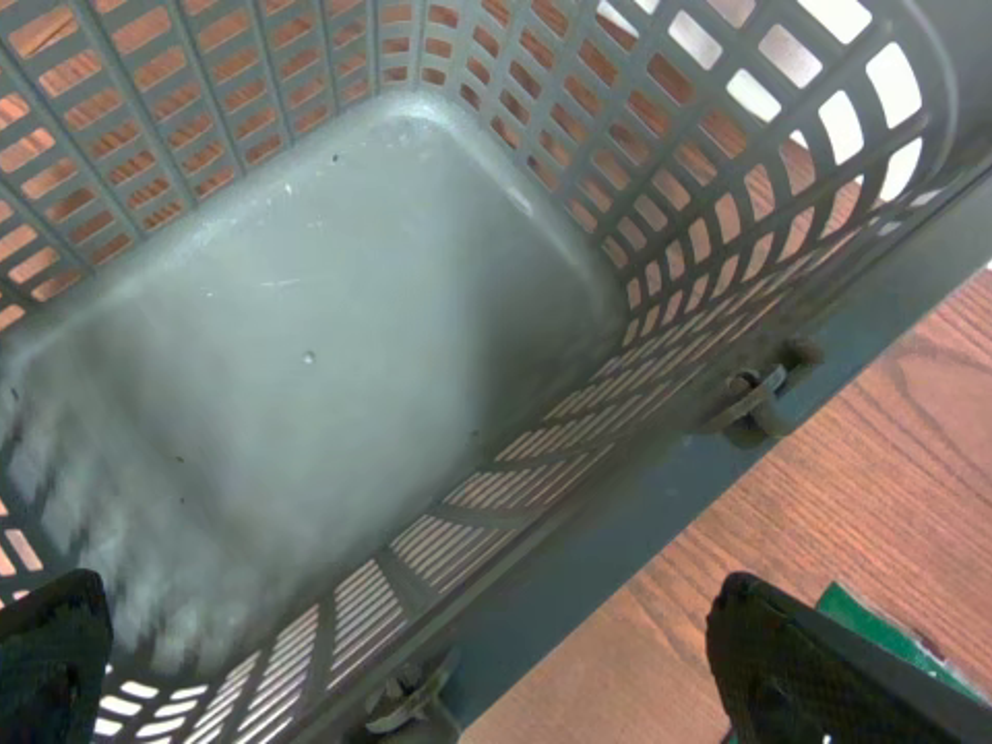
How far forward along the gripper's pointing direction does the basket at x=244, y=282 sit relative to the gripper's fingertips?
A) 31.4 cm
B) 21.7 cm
A
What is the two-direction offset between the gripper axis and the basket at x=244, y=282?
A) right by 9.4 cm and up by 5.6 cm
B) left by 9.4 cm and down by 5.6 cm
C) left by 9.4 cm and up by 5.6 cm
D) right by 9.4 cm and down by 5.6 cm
B
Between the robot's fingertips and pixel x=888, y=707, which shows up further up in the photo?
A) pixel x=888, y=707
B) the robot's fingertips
B
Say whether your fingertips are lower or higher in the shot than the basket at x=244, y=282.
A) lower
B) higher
A
